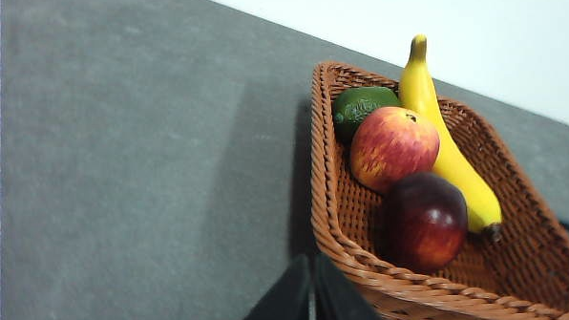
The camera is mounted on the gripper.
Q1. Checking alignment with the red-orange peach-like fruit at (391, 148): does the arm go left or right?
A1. Right for the red-orange peach-like fruit at (391, 148).

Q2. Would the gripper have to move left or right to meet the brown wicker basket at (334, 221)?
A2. Right, I think.

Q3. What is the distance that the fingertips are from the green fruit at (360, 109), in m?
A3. Distance is 0.281 metres.

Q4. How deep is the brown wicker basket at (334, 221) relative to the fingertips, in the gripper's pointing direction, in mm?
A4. Roughly 104 millimetres ahead of the tips.

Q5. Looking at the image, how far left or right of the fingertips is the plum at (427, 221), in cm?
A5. About 7.1 centimetres right, I think.

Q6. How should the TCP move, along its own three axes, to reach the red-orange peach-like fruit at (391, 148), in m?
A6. Shift 0.060 metres right, 0.036 metres down and 0.213 metres forward.

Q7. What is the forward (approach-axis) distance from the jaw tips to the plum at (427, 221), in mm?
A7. Close to 137 millimetres.

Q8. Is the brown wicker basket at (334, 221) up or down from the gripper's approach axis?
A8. For pointing at the brown wicker basket at (334, 221), the required vertical shift in the gripper's frame is down.

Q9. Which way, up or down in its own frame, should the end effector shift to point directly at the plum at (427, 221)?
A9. In the gripper's own frame, the vertical direction toward the plum at (427, 221) is down.

